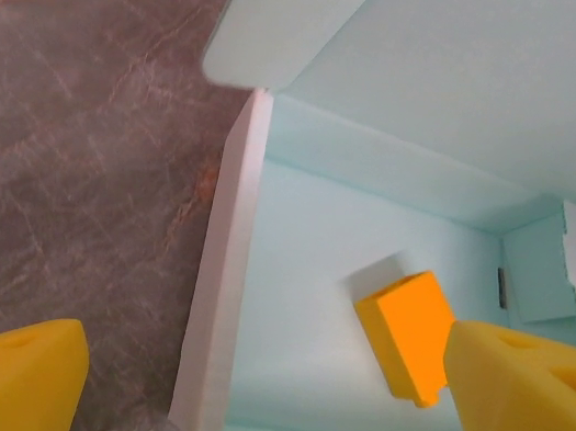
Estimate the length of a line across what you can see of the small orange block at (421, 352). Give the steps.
Real size ≈ 4.1 cm
Opposite edges: (392, 284), (438, 390)
Size in the image = sqrt((438 - 392)^2 + (390 - 284)^2) = 116 px
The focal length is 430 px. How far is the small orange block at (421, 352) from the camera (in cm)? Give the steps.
Depth = focal length * real size / size in the image = 430 * 4.1 / 116 = 15.2 cm
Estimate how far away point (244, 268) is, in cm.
11.3
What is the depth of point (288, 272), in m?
0.167
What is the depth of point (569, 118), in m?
0.133
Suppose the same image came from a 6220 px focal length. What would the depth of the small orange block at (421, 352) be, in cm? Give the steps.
Depth = focal length * real size / size in the image = 6220 * 4.1 / 116 = 219.8 cm
